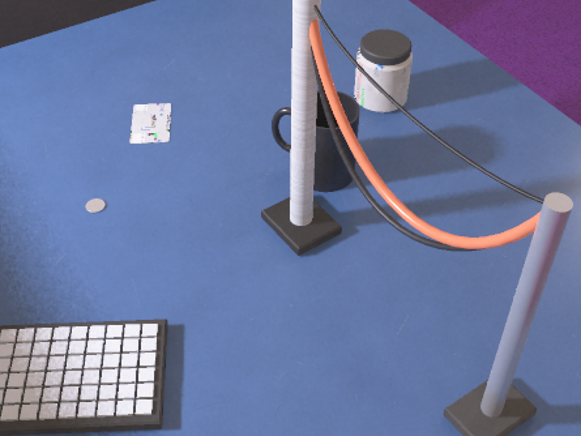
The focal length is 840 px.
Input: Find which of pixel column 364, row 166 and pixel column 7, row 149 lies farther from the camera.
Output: pixel column 7, row 149
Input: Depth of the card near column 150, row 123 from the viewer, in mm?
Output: 1179
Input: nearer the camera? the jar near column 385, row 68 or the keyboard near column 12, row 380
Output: keyboard
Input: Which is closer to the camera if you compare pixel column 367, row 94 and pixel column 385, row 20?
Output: pixel column 367, row 94
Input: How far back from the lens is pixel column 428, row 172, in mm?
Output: 1114
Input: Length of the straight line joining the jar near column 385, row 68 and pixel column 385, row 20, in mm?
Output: 260
